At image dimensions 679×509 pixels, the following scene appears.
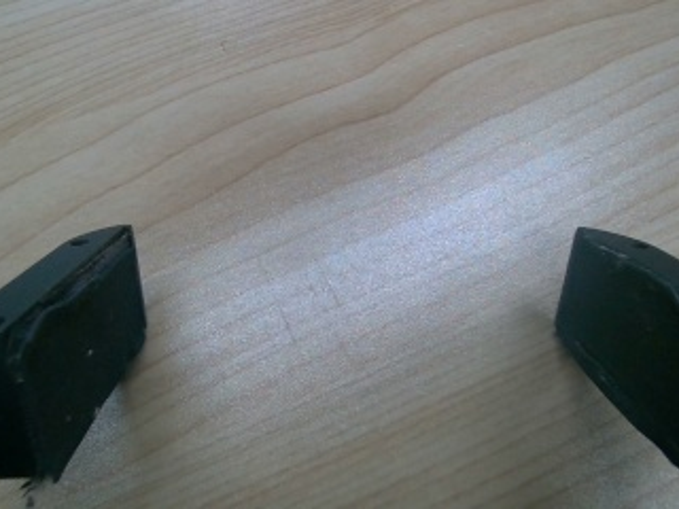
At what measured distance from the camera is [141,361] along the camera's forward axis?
0.099 meters

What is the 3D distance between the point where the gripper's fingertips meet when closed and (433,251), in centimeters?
1.7

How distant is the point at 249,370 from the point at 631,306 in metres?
0.072

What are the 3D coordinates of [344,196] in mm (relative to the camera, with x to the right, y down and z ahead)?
(1, -15, 117)

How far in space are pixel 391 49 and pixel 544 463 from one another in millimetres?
115

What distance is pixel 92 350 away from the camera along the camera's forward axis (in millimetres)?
73

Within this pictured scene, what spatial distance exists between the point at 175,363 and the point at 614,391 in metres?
0.083

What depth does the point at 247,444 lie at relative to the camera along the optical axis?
94mm

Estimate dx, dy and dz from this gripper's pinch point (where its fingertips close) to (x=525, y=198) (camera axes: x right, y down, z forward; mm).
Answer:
(42, -17, 8)

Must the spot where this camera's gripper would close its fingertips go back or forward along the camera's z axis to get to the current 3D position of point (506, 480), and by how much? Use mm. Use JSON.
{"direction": "back", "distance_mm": 17}

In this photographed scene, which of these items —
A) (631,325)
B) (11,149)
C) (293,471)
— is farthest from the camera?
(11,149)

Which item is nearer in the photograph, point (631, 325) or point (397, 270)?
point (631, 325)

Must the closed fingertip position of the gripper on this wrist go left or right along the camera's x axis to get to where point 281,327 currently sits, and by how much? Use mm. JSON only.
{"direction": "left", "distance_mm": 19}

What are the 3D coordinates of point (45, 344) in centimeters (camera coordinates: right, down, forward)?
(-4.1, 1.3, 6.2)

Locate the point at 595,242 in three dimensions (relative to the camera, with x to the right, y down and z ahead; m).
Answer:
(0.041, -0.002, 0.076)

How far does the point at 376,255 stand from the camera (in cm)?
11.1

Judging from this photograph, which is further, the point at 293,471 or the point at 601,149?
the point at 601,149

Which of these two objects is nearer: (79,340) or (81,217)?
(79,340)

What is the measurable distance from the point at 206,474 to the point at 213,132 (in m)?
0.083

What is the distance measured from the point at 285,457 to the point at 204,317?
35 mm

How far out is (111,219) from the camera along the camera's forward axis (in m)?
0.111

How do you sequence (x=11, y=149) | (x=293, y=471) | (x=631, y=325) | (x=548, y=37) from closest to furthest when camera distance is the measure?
1. (x=631, y=325)
2. (x=293, y=471)
3. (x=11, y=149)
4. (x=548, y=37)

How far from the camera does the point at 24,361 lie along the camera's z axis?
2.28 inches

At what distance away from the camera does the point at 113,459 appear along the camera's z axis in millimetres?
91

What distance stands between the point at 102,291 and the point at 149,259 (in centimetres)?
3.3

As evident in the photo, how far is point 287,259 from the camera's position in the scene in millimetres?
110

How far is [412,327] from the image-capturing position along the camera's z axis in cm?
10.5
